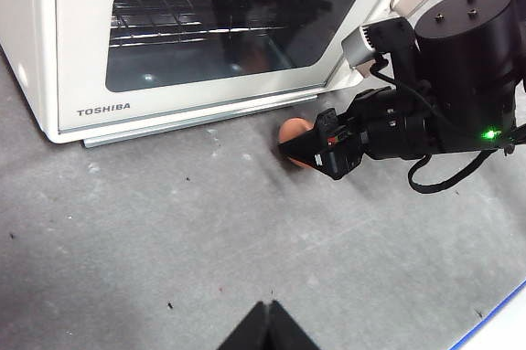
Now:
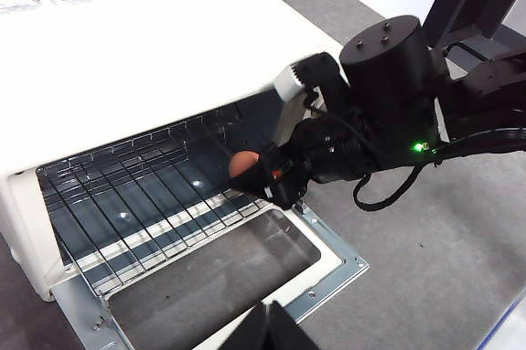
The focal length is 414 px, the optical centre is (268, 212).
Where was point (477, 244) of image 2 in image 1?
[510, 205]
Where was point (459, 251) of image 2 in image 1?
[493, 207]
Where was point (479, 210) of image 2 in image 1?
[516, 173]
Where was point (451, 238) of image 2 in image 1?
[486, 193]
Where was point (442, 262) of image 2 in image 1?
[475, 214]
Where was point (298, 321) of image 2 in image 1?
[327, 235]
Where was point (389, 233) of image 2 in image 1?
[426, 173]
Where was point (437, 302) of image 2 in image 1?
[467, 251]
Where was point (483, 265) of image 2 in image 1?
[514, 226]
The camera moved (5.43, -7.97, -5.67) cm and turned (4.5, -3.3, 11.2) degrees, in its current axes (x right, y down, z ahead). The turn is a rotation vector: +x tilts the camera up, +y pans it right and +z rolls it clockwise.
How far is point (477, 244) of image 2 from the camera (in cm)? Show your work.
In image 1: (510, 205)
Lens distortion: small
Corrected for the turn = (510, 205) rotated by (-4.5, 3.3, -11.2) degrees = (539, 187)
Parallax in x = 539 − 477 = 62 px
Pixels from centre = 539 − 268 = 271 px
Depth = (focal length × move right − pixels from centre × move ahead) ÷ parallax = (414 × 5.43 − 271 × (-5.67)) ÷ 62 = (2248.02 − (-1536.57)) ÷ 62 = 3784.59 ÷ 62 = 61.0 cm
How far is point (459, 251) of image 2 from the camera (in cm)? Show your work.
In image 1: (493, 207)
Lens distortion: small
Corrected for the turn = (493, 207) rotated by (-4.5, 3.3, -11.2) degrees = (522, 192)
Parallax in x = 522 − 459 = 63 px
Pixels from centre = 522 − 268 = 254 px
Depth = (focal length × move right − pixels from centre × move ahead) ÷ parallax = (414 × 5.43 − 254 × (-5.67)) ÷ 63 = (2248.02 − (-1440.18)) ÷ 63 = 3688.2 ÷ 63 = 58.5 cm
